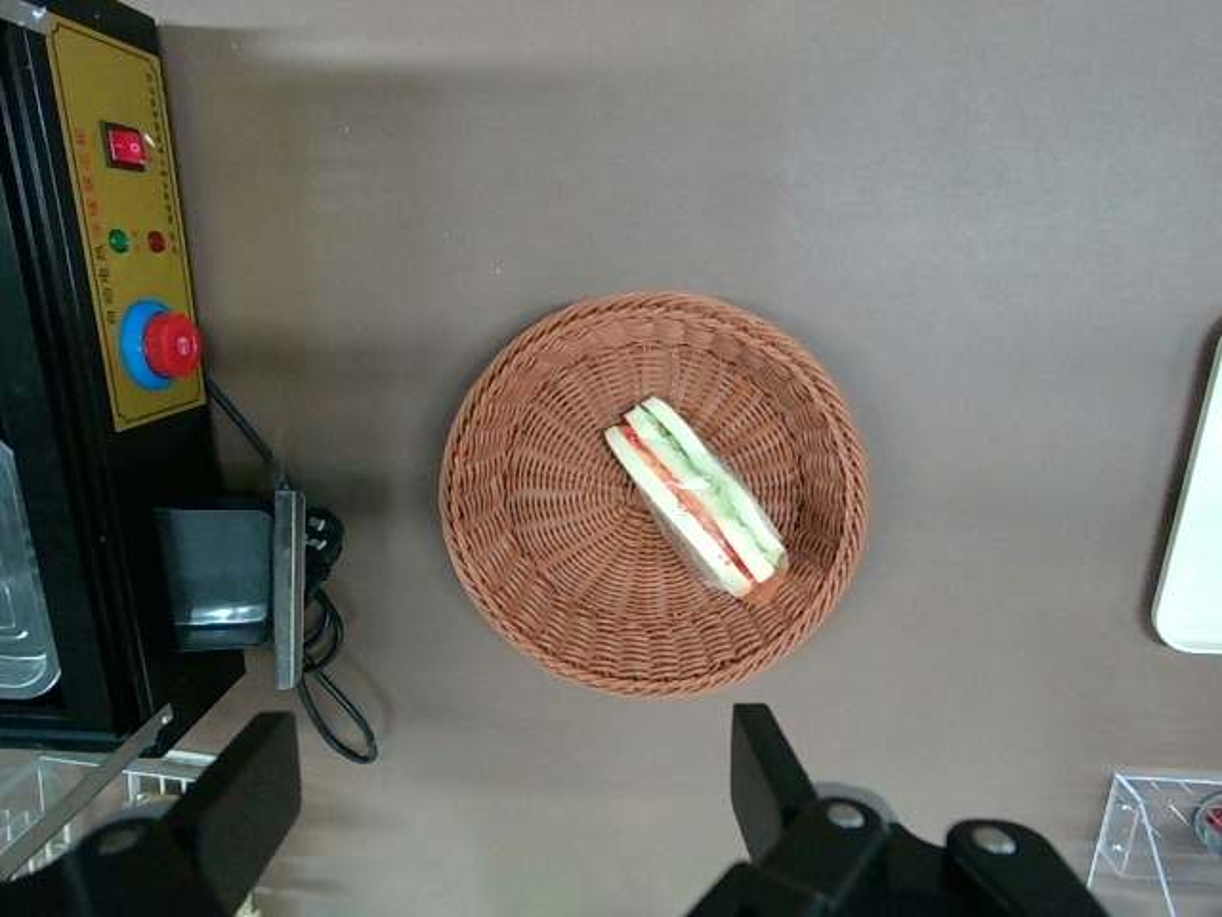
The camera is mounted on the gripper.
From a fixed spot the same distance from both, which of the sandwich or the round woven basket located at <562, 554> would need less zoom to fill the frame?
Answer: The round woven basket.
If you rescaled a life-size picture of the sandwich to the real size of the round woven basket located at <562, 554>, would it get bigger?
Answer: Yes.
